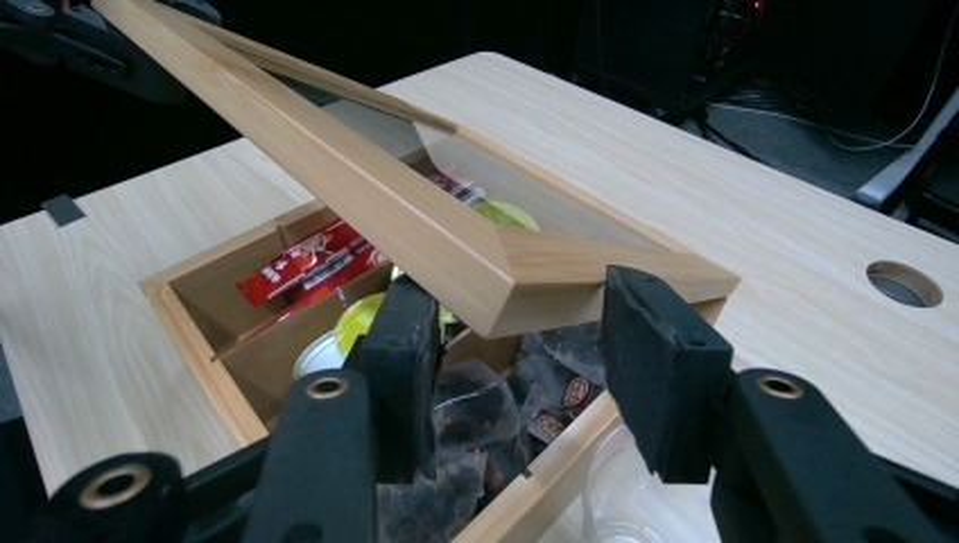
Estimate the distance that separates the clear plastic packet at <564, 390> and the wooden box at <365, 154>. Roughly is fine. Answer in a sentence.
As the crow flies, the clear plastic packet at <564, 390> to the wooden box at <365, 154> is 161 mm.

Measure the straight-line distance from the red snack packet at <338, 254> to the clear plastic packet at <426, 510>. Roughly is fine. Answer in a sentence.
The straight-line distance between the red snack packet at <338, 254> and the clear plastic packet at <426, 510> is 152 mm.

